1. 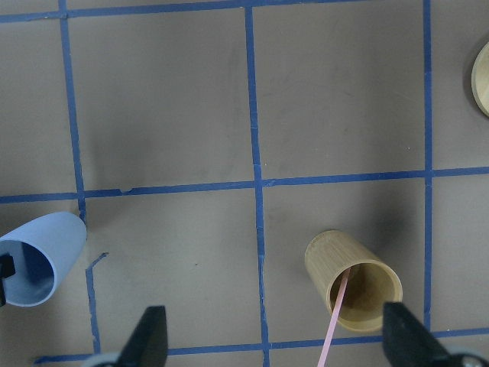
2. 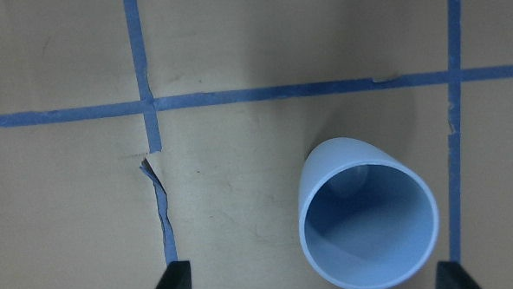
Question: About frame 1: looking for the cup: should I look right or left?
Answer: left

